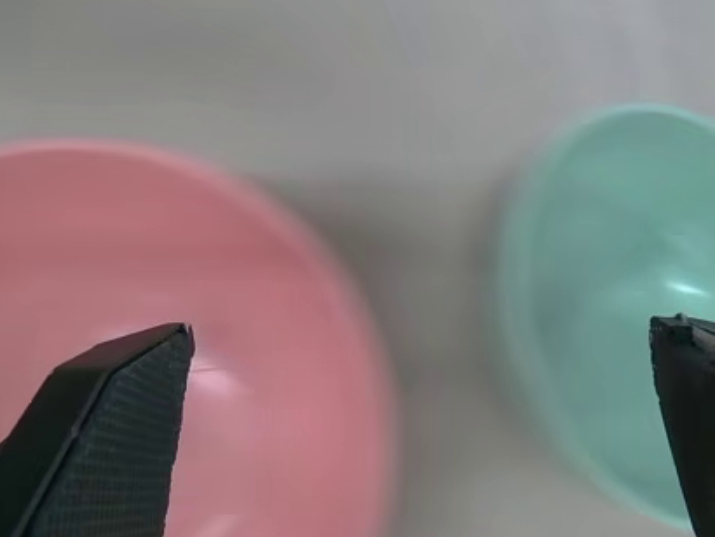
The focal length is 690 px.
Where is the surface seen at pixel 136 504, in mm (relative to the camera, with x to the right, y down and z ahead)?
(-25, 27, 79)

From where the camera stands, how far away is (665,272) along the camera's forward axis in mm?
272

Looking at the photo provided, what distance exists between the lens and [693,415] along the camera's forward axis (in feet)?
0.288

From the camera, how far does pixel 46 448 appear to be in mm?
65

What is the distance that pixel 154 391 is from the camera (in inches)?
3.41

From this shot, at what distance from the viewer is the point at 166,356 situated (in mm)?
92

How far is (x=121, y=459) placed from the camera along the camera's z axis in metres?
0.075

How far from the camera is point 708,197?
261 mm

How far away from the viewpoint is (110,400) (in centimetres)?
7.3

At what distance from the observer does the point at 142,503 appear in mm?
81
